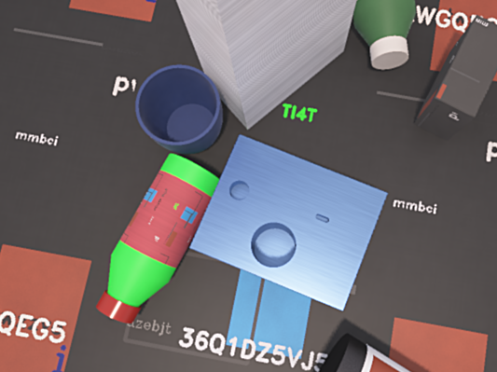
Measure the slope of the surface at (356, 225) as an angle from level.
0°.
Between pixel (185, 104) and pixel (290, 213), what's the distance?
5.9 inches.
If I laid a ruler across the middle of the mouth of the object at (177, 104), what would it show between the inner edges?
2.3 inches.
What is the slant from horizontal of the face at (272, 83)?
90°.
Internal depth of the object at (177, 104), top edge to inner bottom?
2.0 inches.
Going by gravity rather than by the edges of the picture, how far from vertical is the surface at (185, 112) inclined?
90°.
